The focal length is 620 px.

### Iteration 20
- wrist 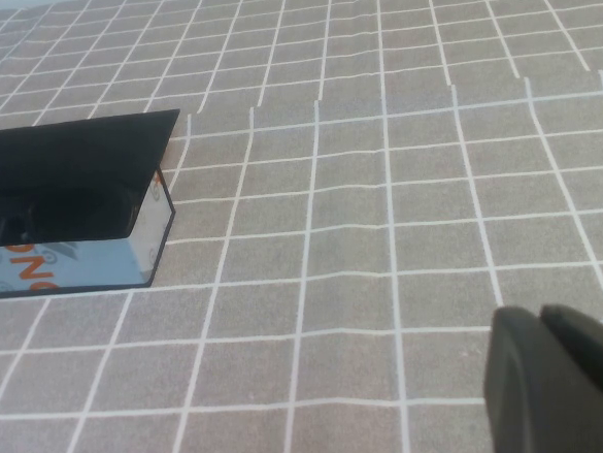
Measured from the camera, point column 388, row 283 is 323 millimeters away.
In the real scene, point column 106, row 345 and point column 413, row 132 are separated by 245 millimeters, point to point.
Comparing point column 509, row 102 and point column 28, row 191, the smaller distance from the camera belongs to point column 28, row 191.
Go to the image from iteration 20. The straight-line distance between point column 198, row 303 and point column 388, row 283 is 101 millimeters.

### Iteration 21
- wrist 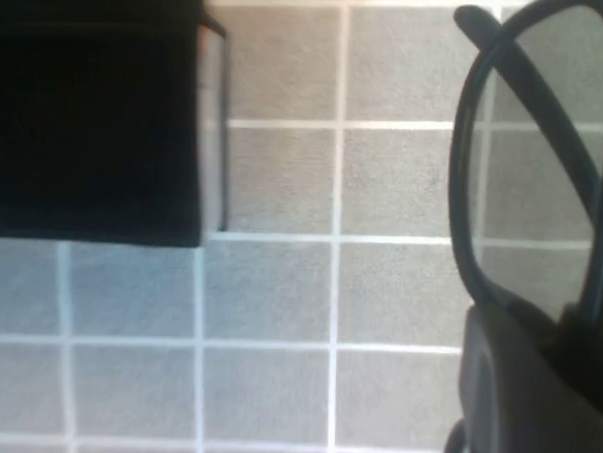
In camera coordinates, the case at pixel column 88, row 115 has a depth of 178 millimeters.
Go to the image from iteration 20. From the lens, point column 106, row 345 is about 317 millimeters away.
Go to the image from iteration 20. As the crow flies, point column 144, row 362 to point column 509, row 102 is 306 millimeters.
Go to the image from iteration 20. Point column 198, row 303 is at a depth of 331 millimeters.
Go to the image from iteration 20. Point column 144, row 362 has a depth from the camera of 304 millimeters.
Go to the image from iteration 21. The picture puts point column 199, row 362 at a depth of 223 millimeters.
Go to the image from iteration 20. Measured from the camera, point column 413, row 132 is 431 millimeters away.
